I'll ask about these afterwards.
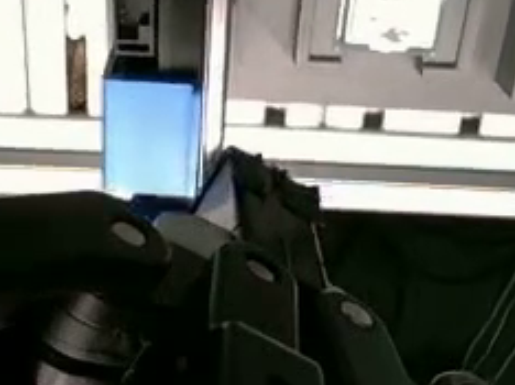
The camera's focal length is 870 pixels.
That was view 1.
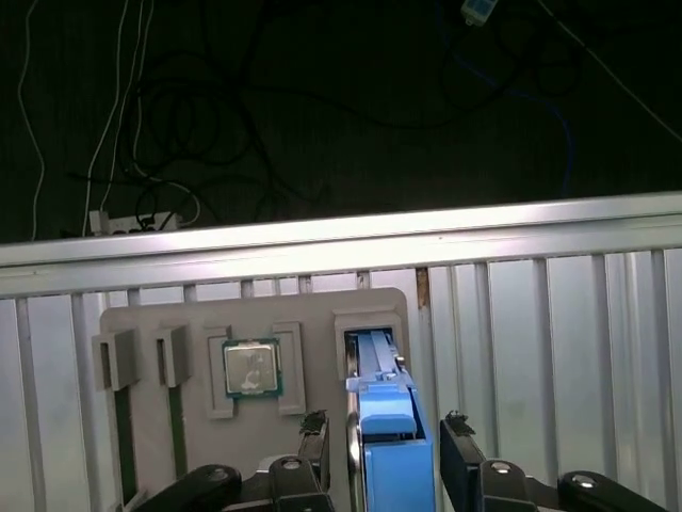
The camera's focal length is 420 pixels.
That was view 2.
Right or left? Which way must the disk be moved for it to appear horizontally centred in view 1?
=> right
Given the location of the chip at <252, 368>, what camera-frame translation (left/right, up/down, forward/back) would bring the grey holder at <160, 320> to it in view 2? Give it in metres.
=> right by 0.063 m, then down by 0.029 m, then back by 0.010 m
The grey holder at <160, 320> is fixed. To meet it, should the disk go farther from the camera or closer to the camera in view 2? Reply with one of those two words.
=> farther
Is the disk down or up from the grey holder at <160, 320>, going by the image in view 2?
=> down
